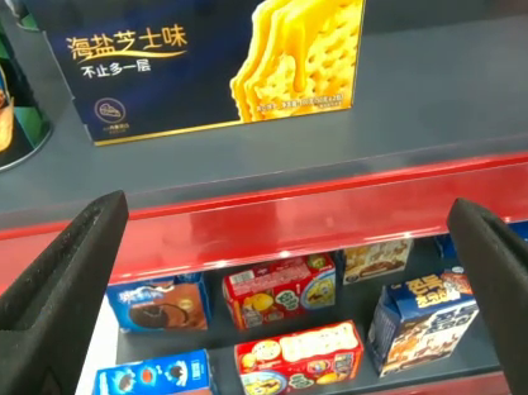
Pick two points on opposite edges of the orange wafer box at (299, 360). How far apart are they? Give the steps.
Physical size ≈ 12.9 cm
Edge pixels: (239, 373), (362, 347)
Size in the image = sqrt((362 - 239)^2 + (373 - 347)^2) = 126 px
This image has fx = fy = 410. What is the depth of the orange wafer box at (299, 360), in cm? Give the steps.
Distance from the camera = focal length * physical size / size in the image = 410 * 12.9 / 126 = 42.0 cm
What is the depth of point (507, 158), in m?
0.196
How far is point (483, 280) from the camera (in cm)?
10.7
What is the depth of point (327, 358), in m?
0.426
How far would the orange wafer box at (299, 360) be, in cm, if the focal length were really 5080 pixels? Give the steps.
Distance from the camera = focal length * physical size / size in the image = 5080 * 12.9 / 126 = 520.1 cm
